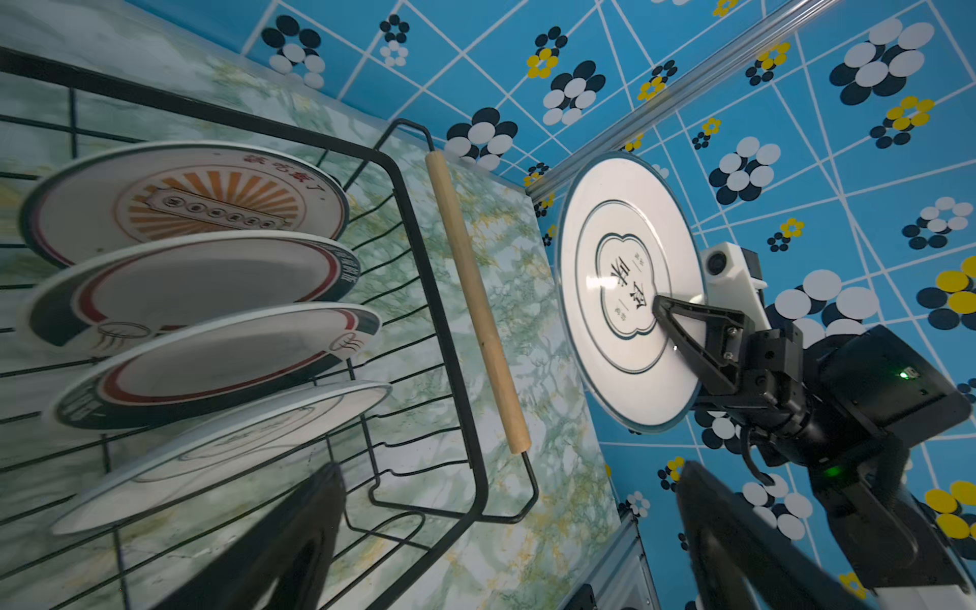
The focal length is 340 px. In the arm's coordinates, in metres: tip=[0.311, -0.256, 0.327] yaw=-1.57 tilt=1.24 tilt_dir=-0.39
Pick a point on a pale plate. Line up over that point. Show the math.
Pale plate: at (140, 291)
Going straight down, the gripper lands at: (207, 518)
Offset right in the image ≈ -0.098 m
Offset up in the image ≈ 0.107 m
Image right, in the arm's axes = (cos(yaw), sin(yaw)) = (cos(-1.57), sin(-1.57)) = (0.001, -1.000)
Image up, in the arm's axes = (-sin(yaw), cos(yaw)) = (1.000, 0.001)
Move = offset right · image right + offset up · image up = -0.098 · (0.001, -1.000) + 0.107 · (1.000, 0.001) = (0.107, 0.098) m
Goal = tip + move = (0.311, -0.256) + (0.107, 0.098) = (0.418, -0.158) m
Length of the move = √(0.107² + 0.098²) = 0.145 m
Lined up before the move (within 0.02 m)? 0.145 ≥ 0.02, so no
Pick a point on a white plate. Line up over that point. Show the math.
White plate: at (625, 252)
Going straight down, the gripper lands at: (207, 518)
Offset right in the image ≈ 0.123 m
Offset up in the image ≈ 0.146 m
Image right, in the arm's axes = (cos(yaw), sin(yaw)) = (cos(-1.57), sin(-1.57)) = (0.001, -1.000)
Image up, in the arm's axes = (-sin(yaw), cos(yaw)) = (1.000, 0.001)
Move = offset right · image right + offset up · image up = 0.123 · (0.001, -1.000) + 0.146 · (1.000, 0.001) = (0.146, -0.123) m
Goal = tip + move = (0.311, -0.256) + (0.146, -0.123) = (0.457, -0.379) m
Length of the move = √(0.146² + (-0.123)²) = 0.191 m
Lined up before the move (within 0.02 m)? 0.191 ≥ 0.02, so no
